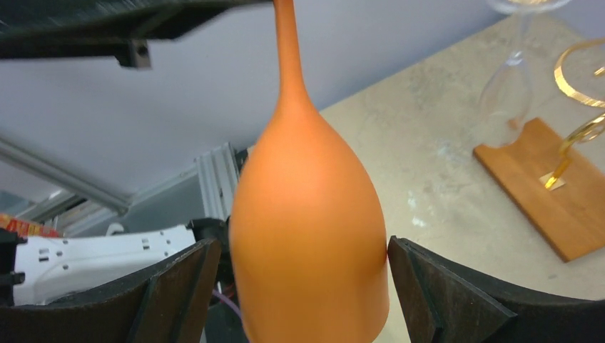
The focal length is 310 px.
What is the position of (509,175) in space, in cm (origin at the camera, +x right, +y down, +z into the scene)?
(32.3, 0.1, 49.4)

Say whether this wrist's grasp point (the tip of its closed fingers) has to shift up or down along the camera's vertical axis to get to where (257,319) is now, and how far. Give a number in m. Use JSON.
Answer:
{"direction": "down", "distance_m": 0.026}

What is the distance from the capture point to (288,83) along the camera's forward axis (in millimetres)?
123

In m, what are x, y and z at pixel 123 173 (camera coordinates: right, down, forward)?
(-0.419, -0.003, 0.696)

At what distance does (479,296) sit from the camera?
70 mm

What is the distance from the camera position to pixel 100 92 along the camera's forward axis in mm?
536

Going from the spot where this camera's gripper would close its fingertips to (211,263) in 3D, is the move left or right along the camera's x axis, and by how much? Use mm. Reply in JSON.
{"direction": "left", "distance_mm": 39}

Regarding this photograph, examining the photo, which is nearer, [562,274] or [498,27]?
[562,274]

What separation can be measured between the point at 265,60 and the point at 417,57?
0.357 m

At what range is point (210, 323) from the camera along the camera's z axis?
545 millimetres

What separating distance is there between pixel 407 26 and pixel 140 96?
54.3 cm

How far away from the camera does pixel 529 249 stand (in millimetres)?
455

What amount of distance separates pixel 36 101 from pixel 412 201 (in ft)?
2.158

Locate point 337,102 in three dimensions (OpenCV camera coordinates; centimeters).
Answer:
(6.6, -16.3, 70.3)

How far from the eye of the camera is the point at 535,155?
0.495 metres

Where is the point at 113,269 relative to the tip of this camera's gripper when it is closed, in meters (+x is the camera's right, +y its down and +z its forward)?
(-0.235, 0.079, 0.227)

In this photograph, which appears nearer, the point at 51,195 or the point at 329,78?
the point at 329,78

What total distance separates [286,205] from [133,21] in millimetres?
101

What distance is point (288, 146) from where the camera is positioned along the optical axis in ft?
0.397

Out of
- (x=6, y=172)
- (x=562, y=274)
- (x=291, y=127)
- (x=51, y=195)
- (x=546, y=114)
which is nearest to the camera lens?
(x=291, y=127)

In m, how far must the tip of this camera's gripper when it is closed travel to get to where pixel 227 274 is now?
0.420

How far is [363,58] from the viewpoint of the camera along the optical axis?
663 mm

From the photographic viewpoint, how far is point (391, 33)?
25.01 inches

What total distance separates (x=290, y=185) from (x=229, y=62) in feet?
1.717

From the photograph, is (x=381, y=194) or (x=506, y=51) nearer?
(x=381, y=194)

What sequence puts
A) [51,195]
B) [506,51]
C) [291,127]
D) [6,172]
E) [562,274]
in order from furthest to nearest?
1. [51,195]
2. [6,172]
3. [506,51]
4. [562,274]
5. [291,127]

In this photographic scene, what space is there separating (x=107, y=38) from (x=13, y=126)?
0.570 metres
